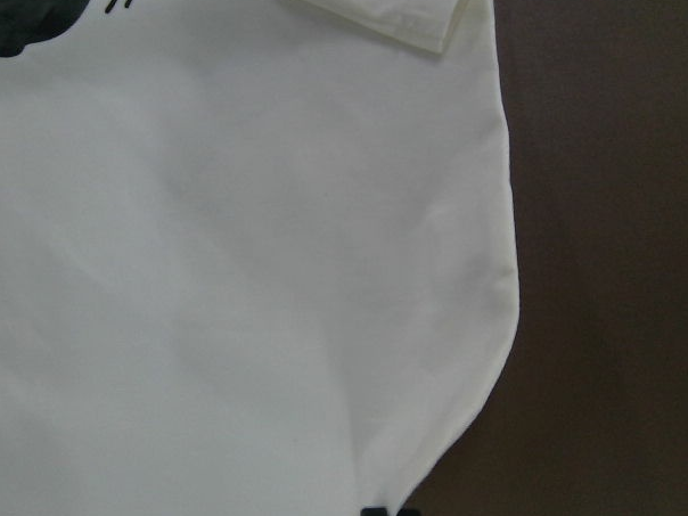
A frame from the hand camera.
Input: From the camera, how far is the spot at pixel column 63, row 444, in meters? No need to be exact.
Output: Depth: 0.25 m.
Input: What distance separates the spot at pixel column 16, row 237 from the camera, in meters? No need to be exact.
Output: 0.26 m.
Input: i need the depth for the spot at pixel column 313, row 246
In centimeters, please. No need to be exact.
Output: 23 cm, roughly.
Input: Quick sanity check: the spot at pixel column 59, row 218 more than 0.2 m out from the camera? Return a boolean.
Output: True
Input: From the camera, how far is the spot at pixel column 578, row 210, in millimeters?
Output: The spot at pixel column 578, row 210 sits about 206 mm away.
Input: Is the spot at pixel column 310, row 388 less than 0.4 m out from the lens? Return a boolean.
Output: True
